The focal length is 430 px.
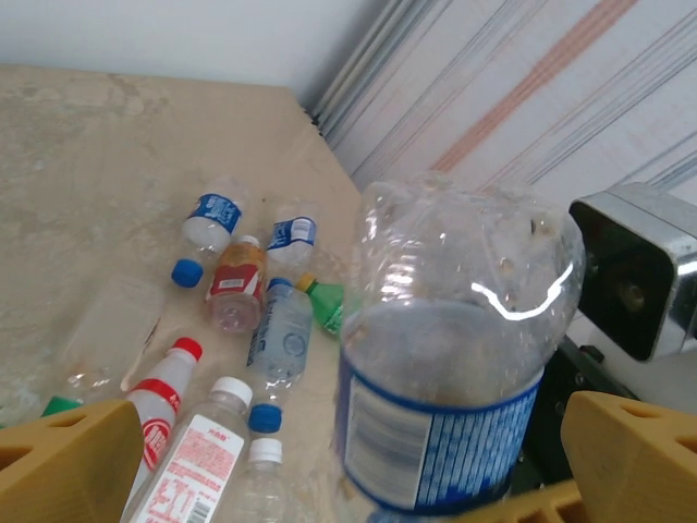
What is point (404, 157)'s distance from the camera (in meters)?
0.797

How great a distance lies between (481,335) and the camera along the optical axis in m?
0.100

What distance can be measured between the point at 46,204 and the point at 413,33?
62.0 centimetres

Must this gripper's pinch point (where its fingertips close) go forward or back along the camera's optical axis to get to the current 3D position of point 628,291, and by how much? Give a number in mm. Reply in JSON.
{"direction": "forward", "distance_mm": 31}

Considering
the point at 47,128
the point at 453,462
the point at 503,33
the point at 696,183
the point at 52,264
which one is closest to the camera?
the point at 453,462

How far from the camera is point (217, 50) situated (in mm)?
681

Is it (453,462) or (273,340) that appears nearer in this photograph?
(453,462)

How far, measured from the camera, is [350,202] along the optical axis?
2.501 feet

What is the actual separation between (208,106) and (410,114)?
1.150 ft

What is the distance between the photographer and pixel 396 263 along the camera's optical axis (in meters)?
0.103

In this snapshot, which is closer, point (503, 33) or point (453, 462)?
point (453, 462)

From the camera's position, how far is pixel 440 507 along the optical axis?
113 mm

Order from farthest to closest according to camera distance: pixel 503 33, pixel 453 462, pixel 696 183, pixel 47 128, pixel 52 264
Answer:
pixel 503 33
pixel 696 183
pixel 47 128
pixel 52 264
pixel 453 462

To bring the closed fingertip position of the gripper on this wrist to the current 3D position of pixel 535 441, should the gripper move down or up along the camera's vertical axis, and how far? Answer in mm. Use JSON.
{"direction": "down", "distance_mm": 36}

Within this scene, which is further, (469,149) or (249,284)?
(469,149)

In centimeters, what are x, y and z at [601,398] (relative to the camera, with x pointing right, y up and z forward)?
(5.1, -2.8, 8.3)

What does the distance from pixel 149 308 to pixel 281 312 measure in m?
0.141

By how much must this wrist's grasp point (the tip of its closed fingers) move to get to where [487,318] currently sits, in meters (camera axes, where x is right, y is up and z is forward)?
(0.033, 0.020, 0.005)

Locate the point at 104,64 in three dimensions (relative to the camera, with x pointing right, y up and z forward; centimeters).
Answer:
(-34.0, 27.5, 59.5)

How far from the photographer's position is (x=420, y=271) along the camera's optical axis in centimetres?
10.0

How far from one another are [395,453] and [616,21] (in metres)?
0.670

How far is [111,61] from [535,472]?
0.695 metres

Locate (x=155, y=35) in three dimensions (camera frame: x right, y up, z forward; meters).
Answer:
(-0.269, 0.317, 0.597)

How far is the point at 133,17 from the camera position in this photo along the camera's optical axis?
1.836 feet

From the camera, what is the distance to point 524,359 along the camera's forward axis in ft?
0.337

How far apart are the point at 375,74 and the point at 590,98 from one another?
0.375m

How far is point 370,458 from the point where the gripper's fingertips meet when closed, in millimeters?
33
